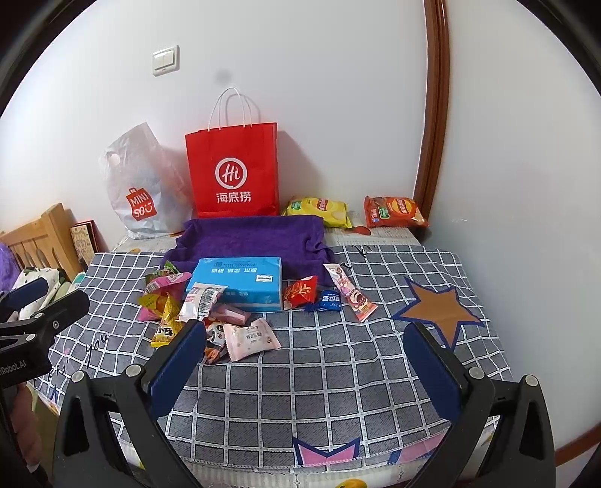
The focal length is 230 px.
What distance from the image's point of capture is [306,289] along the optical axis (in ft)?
1.23

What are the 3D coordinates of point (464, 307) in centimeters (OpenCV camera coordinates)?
(31.2, 10.2, 36.8)

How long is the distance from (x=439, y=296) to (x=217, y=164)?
0.59 metres

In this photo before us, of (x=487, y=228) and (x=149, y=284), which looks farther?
(x=487, y=228)

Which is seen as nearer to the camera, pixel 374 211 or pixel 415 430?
pixel 415 430

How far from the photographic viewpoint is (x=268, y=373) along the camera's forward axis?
276 mm

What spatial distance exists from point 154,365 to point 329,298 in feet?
1.10

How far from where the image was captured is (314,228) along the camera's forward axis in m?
0.55

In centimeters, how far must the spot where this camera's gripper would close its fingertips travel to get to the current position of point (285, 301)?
26.3

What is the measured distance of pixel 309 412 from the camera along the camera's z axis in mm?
239

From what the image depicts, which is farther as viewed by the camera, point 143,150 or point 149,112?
point 149,112

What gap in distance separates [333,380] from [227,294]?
0.20 meters

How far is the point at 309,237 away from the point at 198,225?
0.30 m

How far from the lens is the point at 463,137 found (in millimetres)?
461

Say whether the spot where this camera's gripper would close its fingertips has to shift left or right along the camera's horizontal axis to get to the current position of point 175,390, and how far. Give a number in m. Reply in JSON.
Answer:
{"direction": "left", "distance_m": 0.051}

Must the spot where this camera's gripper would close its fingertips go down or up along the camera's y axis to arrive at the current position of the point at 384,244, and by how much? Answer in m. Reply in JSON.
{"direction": "up", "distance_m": 0.061}

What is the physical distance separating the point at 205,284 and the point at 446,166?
70.2 centimetres

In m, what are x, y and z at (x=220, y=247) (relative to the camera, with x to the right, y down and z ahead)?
(-0.200, -0.018, 0.526)

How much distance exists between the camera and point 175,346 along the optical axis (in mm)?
77

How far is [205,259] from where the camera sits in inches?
15.67

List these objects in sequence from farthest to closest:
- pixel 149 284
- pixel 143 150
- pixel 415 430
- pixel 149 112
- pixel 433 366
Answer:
1. pixel 149 112
2. pixel 143 150
3. pixel 149 284
4. pixel 415 430
5. pixel 433 366

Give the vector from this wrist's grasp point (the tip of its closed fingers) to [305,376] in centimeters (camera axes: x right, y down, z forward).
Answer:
(0.1, 12.4, 14.8)

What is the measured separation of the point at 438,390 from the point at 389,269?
1.407ft

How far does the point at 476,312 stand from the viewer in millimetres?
355

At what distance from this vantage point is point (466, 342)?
301 mm

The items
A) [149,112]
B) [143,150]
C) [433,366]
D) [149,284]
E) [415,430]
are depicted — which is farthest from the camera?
[149,112]

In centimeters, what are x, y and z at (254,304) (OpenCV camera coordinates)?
(-8.1, 8.0, 36.4)
